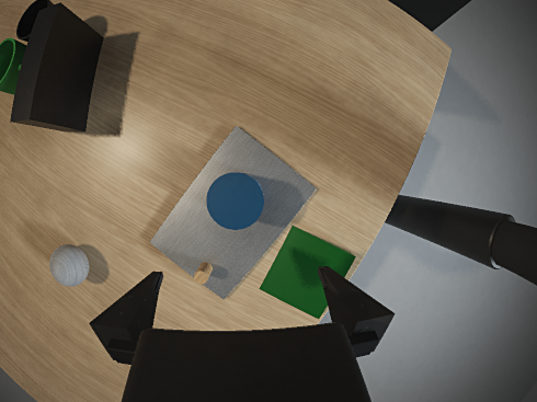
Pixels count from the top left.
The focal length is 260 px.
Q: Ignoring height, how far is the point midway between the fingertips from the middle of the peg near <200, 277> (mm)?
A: About 70 mm
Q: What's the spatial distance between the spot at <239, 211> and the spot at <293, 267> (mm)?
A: About 118 mm
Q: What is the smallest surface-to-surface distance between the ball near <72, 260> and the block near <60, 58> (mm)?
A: About 149 mm
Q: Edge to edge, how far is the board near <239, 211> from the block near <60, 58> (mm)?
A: About 164 mm
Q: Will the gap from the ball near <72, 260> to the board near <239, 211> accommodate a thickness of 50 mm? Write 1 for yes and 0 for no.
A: 1
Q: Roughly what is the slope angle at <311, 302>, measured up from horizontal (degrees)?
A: About 14°
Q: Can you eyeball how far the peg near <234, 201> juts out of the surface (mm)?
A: About 67 mm
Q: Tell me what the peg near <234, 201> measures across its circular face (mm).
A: About 48 mm
